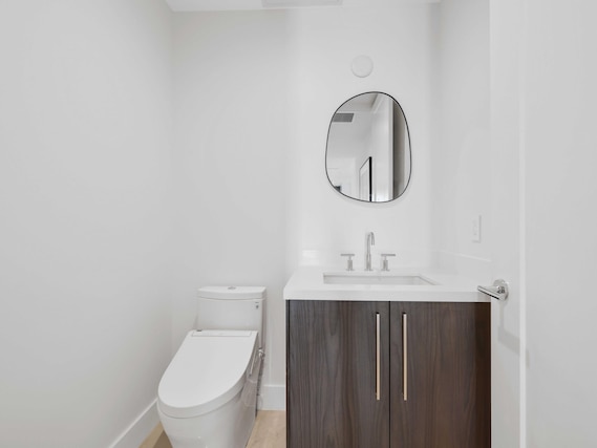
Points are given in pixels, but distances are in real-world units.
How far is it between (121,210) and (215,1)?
4.32ft

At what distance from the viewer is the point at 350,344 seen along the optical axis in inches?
50.0

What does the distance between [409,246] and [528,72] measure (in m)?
1.28

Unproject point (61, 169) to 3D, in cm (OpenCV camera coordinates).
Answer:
(-86, -20, 128)

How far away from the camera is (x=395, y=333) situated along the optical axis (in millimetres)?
1263

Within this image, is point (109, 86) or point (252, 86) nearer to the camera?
point (109, 86)

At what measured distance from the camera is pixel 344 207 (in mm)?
2054

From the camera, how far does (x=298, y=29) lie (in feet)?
6.77

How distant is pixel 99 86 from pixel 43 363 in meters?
1.09

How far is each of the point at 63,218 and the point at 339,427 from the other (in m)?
1.25

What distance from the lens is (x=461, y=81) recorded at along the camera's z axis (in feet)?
5.54

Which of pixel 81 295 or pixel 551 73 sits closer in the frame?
pixel 551 73

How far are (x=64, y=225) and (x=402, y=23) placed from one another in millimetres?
1992

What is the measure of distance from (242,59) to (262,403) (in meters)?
2.04

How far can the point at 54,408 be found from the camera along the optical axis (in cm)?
123

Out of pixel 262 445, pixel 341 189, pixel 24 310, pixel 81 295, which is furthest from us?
pixel 341 189

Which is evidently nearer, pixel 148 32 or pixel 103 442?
pixel 103 442

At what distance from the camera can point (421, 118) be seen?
79.4 inches

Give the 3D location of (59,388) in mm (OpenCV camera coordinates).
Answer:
(-845, 583, 1249)

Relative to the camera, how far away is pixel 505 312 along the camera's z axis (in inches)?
38.1

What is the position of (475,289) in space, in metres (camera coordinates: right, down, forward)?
(0.66, 0.24, 1.29)

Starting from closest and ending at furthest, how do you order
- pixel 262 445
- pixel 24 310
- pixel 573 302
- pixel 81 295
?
pixel 573 302 < pixel 24 310 < pixel 81 295 < pixel 262 445

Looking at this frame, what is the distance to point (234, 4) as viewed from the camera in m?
2.04
